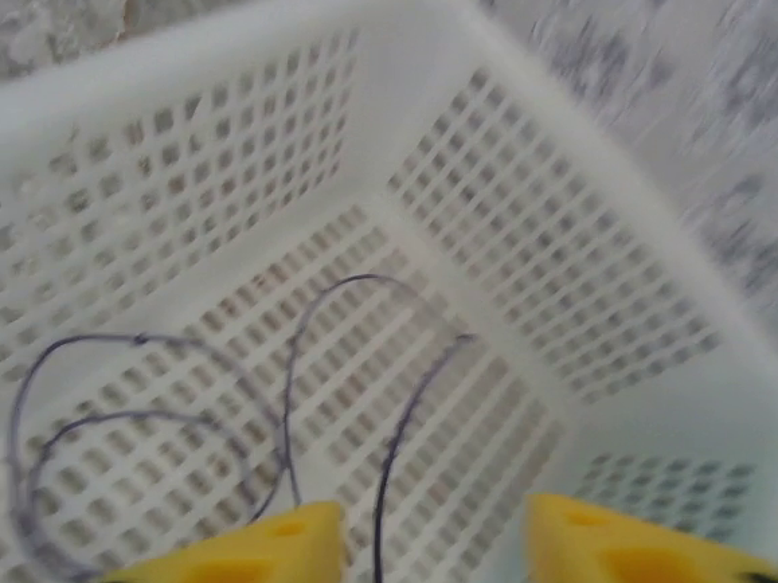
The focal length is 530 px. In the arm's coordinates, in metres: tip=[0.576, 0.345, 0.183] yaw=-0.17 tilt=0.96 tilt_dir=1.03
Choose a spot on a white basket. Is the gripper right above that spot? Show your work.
White basket: at (251, 155)
Where the gripper would land: (271, 544)
Offset right in the picture ~ -0.034 m
Offset up in the picture ~ 0.132 m
Picture right, in the arm's axes = (cos(yaw), sin(yaw)) = (cos(-0.17), sin(-0.17)) = (0.986, -0.169)
Picture up, in the arm's axes = (-sin(yaw), cos(yaw)) = (0.169, 0.986)
Move = offset right * picture right + offset up * picture up = -0.034 * (0.986, -0.169) + 0.132 * (0.169, 0.986) = (-0.011, 0.136) m
Goal = tip + move = (0.576, 0.345) + (-0.011, 0.136) = (0.565, 0.481) m
Distance to move = sqrt((-0.011)**2 + 0.136**2) = 0.136 m
Lined up (within 0.02 m)? 0.136 >= 0.02, so no
